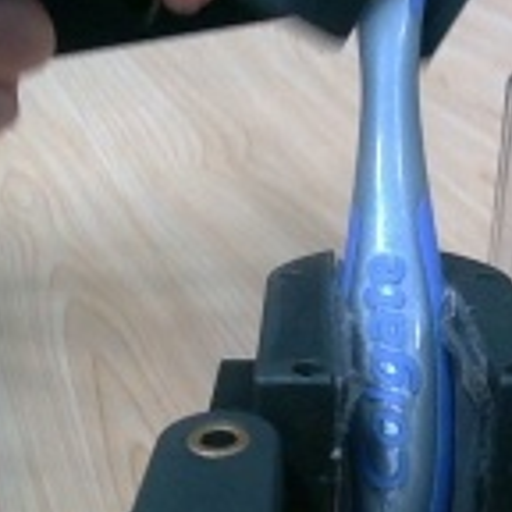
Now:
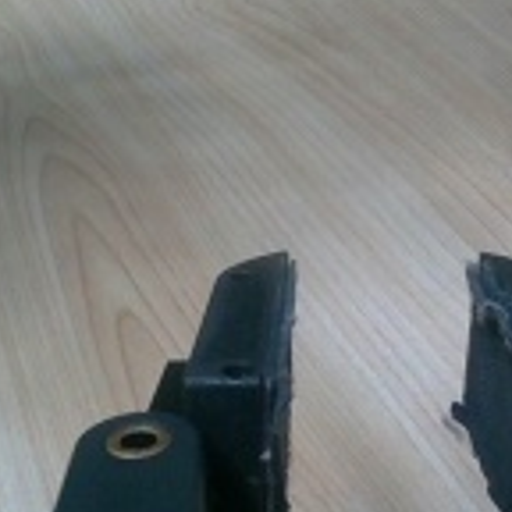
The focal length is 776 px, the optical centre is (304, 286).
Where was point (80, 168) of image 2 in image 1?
[99, 313]
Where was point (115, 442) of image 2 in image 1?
on the gripper
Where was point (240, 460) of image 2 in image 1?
on the gripper
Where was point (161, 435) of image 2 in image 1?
on the gripper
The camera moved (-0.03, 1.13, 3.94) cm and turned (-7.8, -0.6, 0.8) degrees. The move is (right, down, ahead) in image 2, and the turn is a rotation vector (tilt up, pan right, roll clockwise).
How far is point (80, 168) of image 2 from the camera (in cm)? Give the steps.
Same point in image 1: (99, 313)
Lens distortion: small
Corrected for the turn = (99, 313) rotated by (7.8, 0.6, -0.8) degrees = (106, 210)
Parallax in y = 210 − 168 = 42 px
Pixels from centre = 210 − 286 = -76 px
Depth = (focal length × move down − pixels from centre × move ahead) ÷ parallax = (776 × 1.13 − (-76) × 3.94) ÷ 42 = (876.88 − (-299.44)) ÷ 42 = 1176.32 ÷ 42 = 28.0 cm
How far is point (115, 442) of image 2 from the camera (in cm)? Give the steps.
Same point in image 1: it moves with the camera, so can't triangulate
Depth ≈ 7.1 cm
